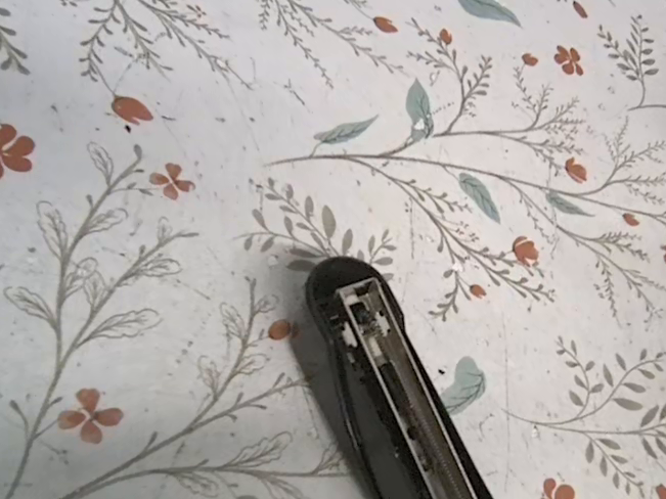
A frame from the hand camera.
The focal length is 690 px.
Q1. Estimate the distance from the camera to pixel (476, 456). Roughly is fine. Don't use digits.
A1. twenty-two centimetres

Q2. distance camera pixel (572, 46)
Roughly is fine. Don't use digits.
A2. thirty-three centimetres

Q3. What is the distance between pixel (572, 46) and pixel (11, 4), measured point to point? Roughly is fine. Don't use digits.
A3. twenty-three centimetres

Q4. Range to pixel (514, 10)? Roughly is fine. Don't use digits.
A4. thirty-three centimetres

